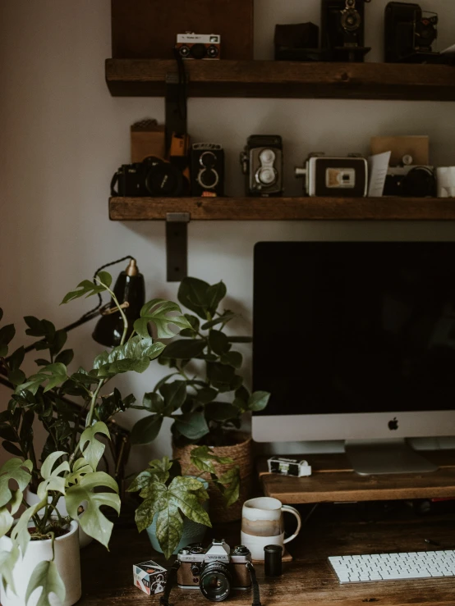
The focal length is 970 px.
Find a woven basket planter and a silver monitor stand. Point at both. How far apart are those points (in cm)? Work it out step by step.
Woven basket planter: pixel (213, 492), depth ≈ 177.3 cm
Silver monitor stand: pixel (385, 457), depth ≈ 187.0 cm
Gap across the image ≈ 33.5 cm
Depth gap = 187.0 - 177.3 = 9.7 cm
Total distance = sqrt(gap across the image^2 + depth gap^2) = sqrt(33.5^2 + 9.7^2) = 34.9 cm
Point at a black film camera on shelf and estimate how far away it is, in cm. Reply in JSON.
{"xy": [149, 179], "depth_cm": 176.2}
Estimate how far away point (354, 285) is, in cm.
180.1
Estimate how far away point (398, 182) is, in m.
1.875
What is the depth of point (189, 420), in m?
1.781
